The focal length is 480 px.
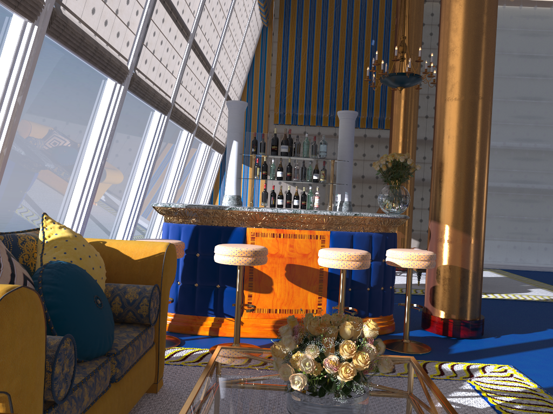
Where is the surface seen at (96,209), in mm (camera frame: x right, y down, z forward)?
(-9684, -136, 24431)

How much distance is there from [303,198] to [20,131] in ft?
67.2

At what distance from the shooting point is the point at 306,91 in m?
10.4

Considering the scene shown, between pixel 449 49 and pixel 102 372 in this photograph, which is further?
pixel 449 49

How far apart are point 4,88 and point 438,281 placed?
3.67 metres

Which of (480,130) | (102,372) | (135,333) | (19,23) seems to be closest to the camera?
(102,372)

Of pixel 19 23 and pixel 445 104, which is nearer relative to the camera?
pixel 19 23

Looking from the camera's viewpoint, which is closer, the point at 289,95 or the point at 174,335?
the point at 174,335

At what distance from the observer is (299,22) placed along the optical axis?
10.4 m

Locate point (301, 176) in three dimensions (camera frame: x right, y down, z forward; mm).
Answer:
(181, -454, 6101)

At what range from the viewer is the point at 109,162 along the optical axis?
2467 centimetres

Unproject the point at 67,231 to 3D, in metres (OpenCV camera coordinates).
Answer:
(-1.06, 0.09, 2.31)

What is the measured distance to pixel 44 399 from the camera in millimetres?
1492

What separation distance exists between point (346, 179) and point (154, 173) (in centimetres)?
2303

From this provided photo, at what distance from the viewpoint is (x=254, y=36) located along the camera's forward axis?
32.9 feet

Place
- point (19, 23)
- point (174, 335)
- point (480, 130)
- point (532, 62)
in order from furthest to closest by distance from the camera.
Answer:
point (532, 62), point (480, 130), point (174, 335), point (19, 23)

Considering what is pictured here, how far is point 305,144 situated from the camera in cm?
515

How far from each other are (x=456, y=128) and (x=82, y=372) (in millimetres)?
3575

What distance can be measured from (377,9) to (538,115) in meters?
4.13

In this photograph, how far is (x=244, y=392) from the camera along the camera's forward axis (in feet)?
9.45

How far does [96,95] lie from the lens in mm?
24018

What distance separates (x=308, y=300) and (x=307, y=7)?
8196 millimetres

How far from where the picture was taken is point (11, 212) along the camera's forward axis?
21.3 m
